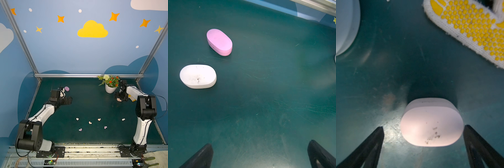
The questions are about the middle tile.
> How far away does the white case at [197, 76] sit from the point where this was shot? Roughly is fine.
About 189 mm.
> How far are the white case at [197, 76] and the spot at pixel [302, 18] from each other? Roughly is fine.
About 450 mm.
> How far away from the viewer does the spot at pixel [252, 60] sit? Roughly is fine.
About 265 mm.
